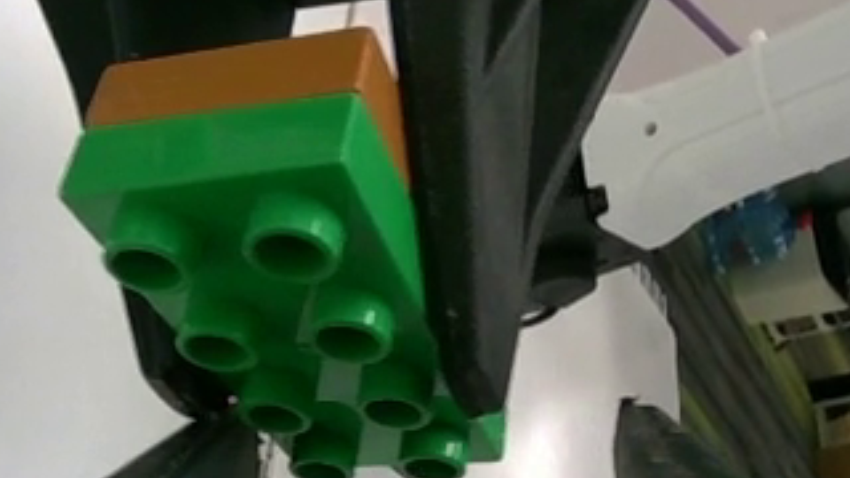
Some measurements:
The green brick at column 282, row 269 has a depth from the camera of 10.3 cm.
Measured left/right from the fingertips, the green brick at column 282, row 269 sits 1.3 cm to the left.
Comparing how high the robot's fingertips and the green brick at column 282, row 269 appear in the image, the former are lower.
